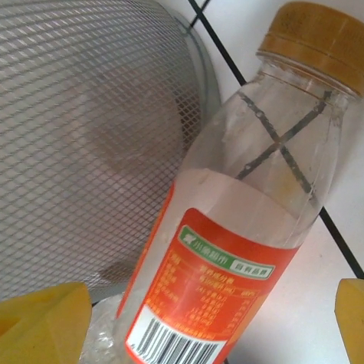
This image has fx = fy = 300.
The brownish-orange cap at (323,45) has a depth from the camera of 3 in.
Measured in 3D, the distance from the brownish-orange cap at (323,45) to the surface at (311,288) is 4 in.
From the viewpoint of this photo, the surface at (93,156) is 5 in away.
